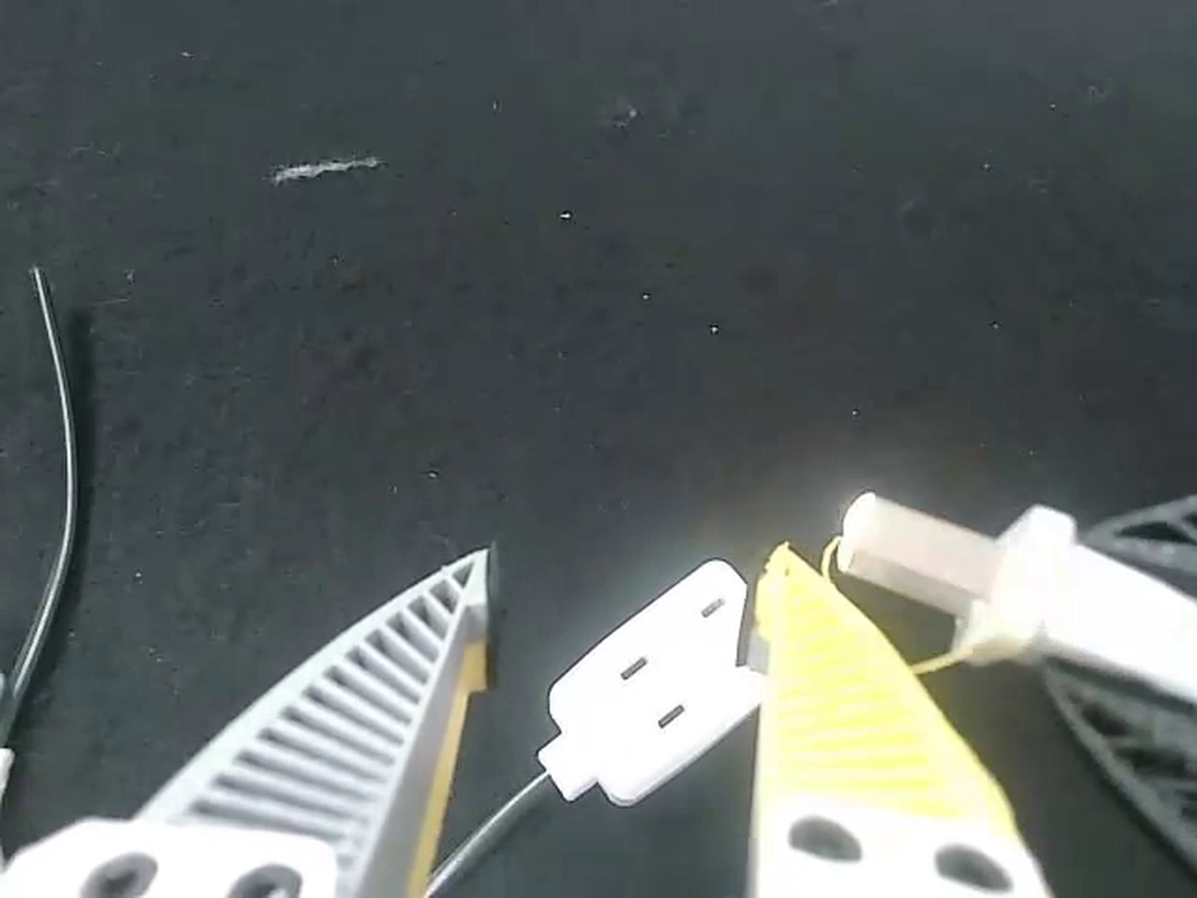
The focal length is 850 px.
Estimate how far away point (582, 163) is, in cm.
28.7
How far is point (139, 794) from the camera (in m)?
0.177
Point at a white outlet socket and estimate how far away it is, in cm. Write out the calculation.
Position in the image: (655, 683)
Opposite edges: (549, 776), (741, 629)
Apparent span = √((741 − 549)² + (776 − 629)²) = 242 px
True span ≈ 4.9 cm
Depth = focal length × true span ÷ apparent span = 850 × 4.9 ÷ 242 = 17.2 cm
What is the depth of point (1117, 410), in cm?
23.6
